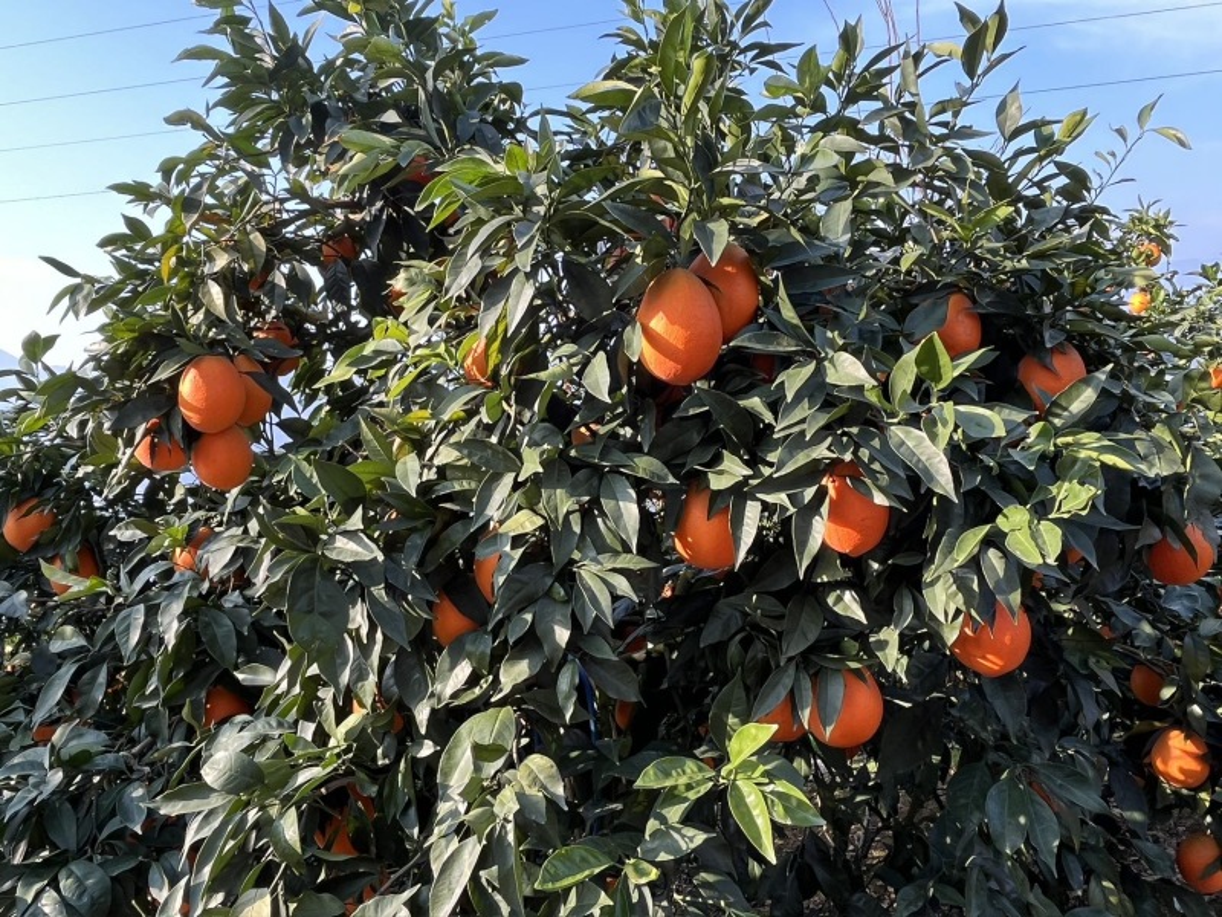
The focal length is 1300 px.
Operator: how wide would u say the ripe orange at (678, 327) is
A) 6.1cm B) 4.1cm
Robot: A) 6.1cm
Operator: Longest visible extent of the ripe orange at (678, 327)?
A) 5.7cm B) 9.0cm
Robot: B) 9.0cm
